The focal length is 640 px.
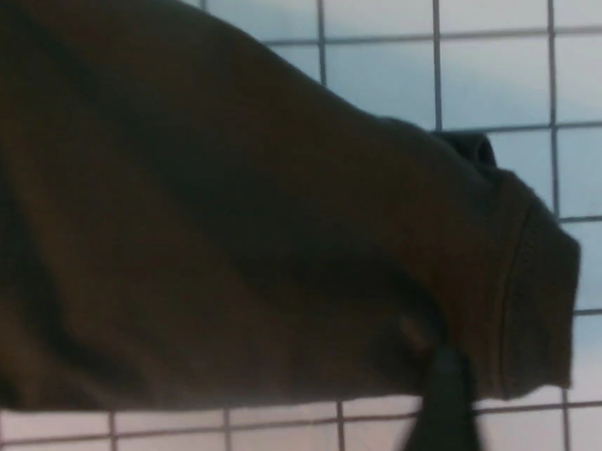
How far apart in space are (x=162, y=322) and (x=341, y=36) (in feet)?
0.441

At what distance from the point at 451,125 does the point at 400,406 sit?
0.398 ft

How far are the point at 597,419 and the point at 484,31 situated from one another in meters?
0.174

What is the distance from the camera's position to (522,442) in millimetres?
268

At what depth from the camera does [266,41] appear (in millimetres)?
264

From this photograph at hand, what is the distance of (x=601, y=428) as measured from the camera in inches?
10.51

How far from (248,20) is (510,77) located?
0.111 m

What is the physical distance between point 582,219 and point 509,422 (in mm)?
93

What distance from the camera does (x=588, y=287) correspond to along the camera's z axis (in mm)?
262

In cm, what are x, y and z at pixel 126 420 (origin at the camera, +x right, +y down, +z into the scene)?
(-7.4, 8.3, 28.1)

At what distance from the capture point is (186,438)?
280 mm

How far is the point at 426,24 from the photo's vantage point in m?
0.264

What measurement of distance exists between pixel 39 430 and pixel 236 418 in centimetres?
8.4

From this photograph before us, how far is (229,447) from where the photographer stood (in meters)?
0.278

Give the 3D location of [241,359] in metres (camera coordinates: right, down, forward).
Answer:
(-0.022, 0.050, 0.241)

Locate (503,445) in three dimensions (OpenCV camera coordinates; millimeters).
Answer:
(87, 95, 270)

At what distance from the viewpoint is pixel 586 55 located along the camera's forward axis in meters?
0.259

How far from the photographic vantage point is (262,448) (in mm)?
276
